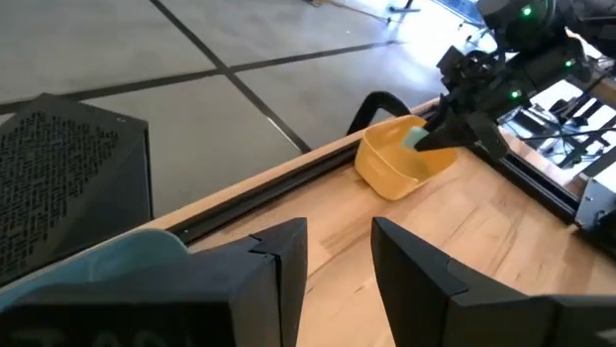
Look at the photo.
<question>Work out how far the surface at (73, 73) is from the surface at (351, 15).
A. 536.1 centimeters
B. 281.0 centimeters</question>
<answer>B</answer>
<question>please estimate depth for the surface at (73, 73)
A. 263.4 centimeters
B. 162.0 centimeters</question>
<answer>B</answer>
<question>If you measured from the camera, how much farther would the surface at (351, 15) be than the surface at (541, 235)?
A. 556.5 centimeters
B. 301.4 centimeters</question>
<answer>B</answer>
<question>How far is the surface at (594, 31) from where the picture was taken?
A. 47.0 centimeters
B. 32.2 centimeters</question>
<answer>B</answer>
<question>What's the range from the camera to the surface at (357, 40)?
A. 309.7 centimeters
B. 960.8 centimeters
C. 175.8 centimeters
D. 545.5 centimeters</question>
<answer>A</answer>
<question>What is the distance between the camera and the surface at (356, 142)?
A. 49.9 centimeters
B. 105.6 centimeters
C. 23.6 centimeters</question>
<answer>A</answer>
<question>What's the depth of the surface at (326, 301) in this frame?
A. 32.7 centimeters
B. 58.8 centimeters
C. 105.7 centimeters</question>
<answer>A</answer>
